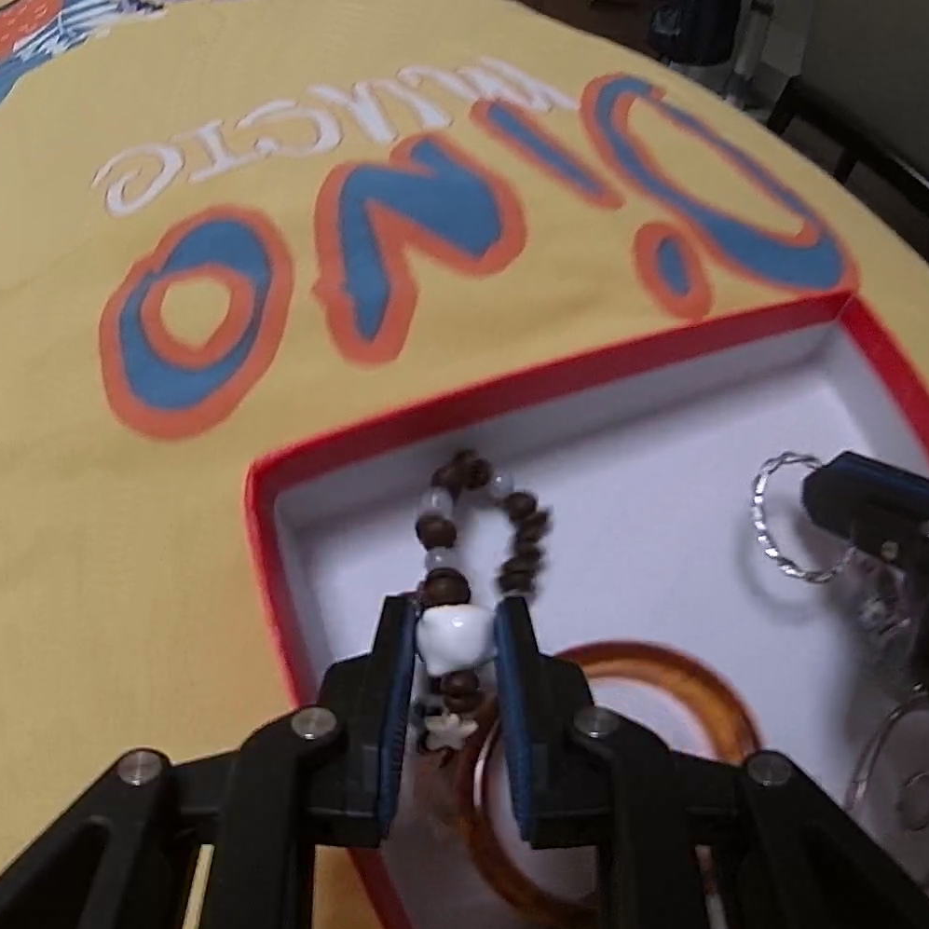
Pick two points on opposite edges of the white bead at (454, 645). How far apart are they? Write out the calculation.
Physical size ≈ 1.3 cm
Opposite edges: (454, 605), (454, 671)
Apparent size = 671 - 605 = 66 px
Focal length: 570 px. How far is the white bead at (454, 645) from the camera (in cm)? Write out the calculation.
Distance = focal length × physical size / apparent size = 570 × 1.3 / 66 = 11.2 cm
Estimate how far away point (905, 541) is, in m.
0.108
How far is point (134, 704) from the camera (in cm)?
12.8
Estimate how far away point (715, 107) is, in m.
0.337
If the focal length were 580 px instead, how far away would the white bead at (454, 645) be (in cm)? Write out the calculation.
Distance = focal length × physical size / apparent size = 580 × 1.3 / 66 = 11.4 cm
